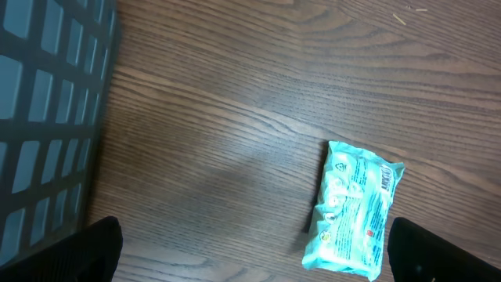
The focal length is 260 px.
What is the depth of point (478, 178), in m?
0.290
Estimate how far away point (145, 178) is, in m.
0.256
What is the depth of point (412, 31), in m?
0.281
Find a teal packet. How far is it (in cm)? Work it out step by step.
Pixel: (361, 179)
Endpoints: (317, 204), (386, 219)
Span in pixels = √((386 − 317)² + (219 − 204)²) = 71 px
Physical span ≈ 6.8 cm
Depth = focal length × physical span / span in pixels = 260 × 6.8 / 71 = 24.9 cm
